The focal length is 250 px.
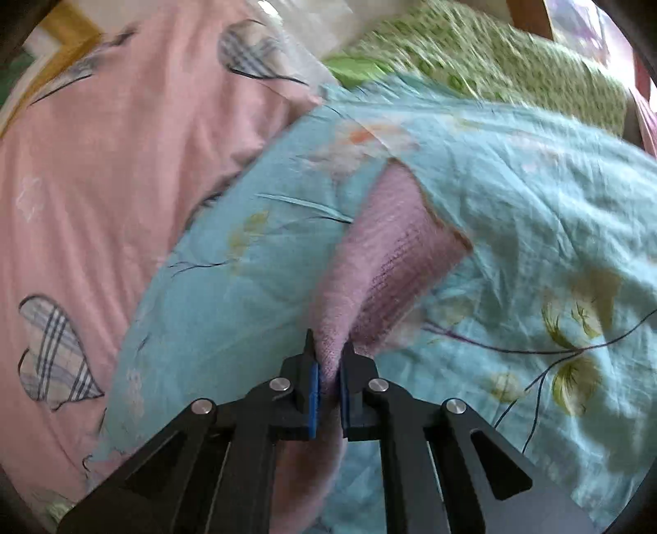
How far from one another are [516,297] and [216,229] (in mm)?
308

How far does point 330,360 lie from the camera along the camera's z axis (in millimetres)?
98

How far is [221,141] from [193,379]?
321 millimetres

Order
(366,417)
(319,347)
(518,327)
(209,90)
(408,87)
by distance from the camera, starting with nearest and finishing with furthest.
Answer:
(366,417) → (319,347) → (518,327) → (209,90) → (408,87)

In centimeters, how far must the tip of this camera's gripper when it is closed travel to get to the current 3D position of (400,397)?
6.2

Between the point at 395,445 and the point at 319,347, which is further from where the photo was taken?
the point at 319,347

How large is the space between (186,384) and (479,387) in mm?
226

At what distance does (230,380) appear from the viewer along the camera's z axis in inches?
6.61

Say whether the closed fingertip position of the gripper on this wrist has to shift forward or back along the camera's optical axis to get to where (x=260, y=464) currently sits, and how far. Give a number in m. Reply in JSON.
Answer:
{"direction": "back", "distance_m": 0.082}

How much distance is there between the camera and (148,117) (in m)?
0.22

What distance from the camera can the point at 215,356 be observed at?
0.599 ft

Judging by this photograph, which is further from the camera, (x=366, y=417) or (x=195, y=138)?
(x=195, y=138)

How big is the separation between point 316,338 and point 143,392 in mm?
236

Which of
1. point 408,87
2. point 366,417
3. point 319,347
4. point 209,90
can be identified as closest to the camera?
point 366,417

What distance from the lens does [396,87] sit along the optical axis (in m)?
0.48

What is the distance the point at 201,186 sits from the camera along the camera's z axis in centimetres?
31.0

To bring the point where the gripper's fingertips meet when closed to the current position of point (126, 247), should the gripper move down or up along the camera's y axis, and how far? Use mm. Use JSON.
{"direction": "up", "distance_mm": 67}

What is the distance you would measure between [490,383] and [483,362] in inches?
0.61

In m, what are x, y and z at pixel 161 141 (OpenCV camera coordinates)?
(-0.218, -0.173, 0.248)

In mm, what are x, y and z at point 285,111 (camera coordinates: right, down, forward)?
(-75, -292, 390)

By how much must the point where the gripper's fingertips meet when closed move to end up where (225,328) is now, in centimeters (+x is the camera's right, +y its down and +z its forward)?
(-8.4, 1.0, 6.5)

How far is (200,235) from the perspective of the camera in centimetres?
27.8

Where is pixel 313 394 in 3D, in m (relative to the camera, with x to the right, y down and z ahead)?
(-0.004, 0.040, 0.076)

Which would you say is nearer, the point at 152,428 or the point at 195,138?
the point at 152,428

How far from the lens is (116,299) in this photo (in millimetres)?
250

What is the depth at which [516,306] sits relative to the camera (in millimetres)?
145

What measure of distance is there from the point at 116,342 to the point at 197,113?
349 millimetres
